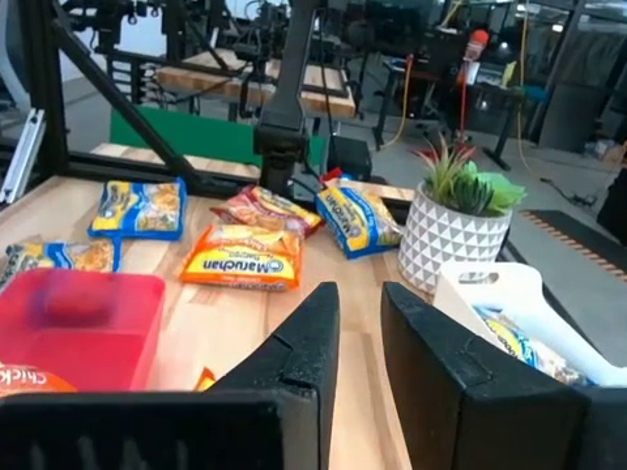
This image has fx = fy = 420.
depth of pixel (553, 208) - 3.9 metres.
pixel (439, 444) distance from pixel (571, 216) - 4.4 metres.
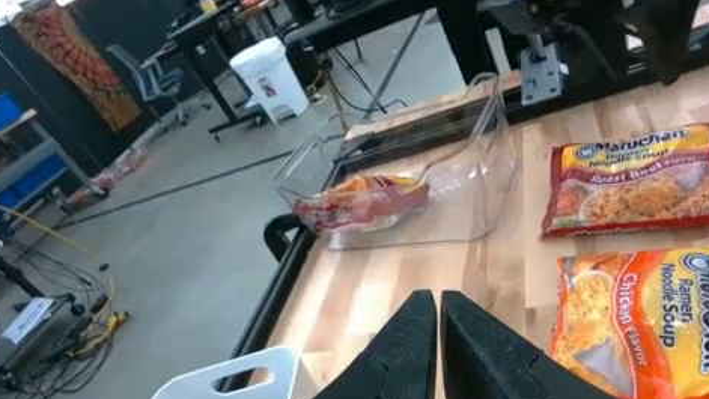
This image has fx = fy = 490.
depth of pixel (450, 172) - 0.5 metres.
pixel (450, 172) distance from pixel (241, 313) - 2.0 metres.
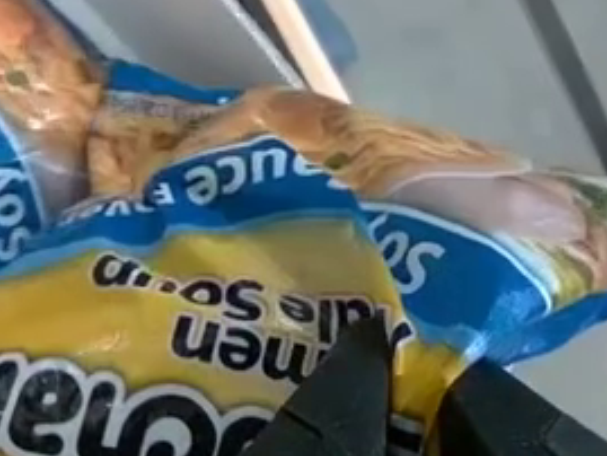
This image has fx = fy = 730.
depth of the blue-and-yellow Maruchan packet near (145, 398) - 0.1 metres.
the blue-and-yellow Maruchan packet near (145, 398) distance from pixel (553, 129) - 1.5 metres.
